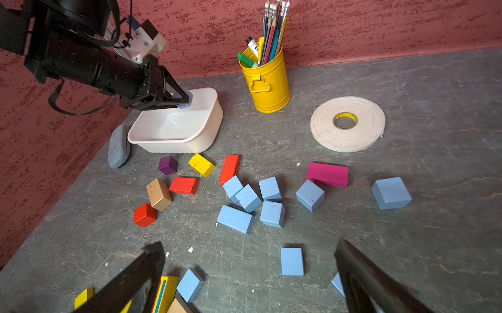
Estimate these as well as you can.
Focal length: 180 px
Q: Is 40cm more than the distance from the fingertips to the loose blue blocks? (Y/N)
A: Y
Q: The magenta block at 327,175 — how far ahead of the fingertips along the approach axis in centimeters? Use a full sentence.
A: Looking down the gripper's axis, the fingertips are behind the magenta block at 327,175 by 17.9cm.
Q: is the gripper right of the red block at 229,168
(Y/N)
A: Y
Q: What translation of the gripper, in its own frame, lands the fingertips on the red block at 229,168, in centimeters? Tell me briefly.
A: It's 3.9cm left, 9.7cm down and 24.4cm forward.
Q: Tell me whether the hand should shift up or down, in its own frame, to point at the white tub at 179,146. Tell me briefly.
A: Move down.
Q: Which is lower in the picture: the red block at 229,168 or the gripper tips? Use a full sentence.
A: In the picture, the gripper tips appear lower than the red block at 229,168.
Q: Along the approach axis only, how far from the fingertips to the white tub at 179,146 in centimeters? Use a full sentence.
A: Moving straight along its axis, the tool tip reaches the level of the white tub after 30.0cm.
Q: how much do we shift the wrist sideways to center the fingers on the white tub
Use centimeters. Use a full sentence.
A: Measured sideways from the fingers, the position of the white tub is 15.8cm left.
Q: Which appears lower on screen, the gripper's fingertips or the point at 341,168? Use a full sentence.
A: In the 2D image, the gripper's fingertips appear lower than the point at 341,168.
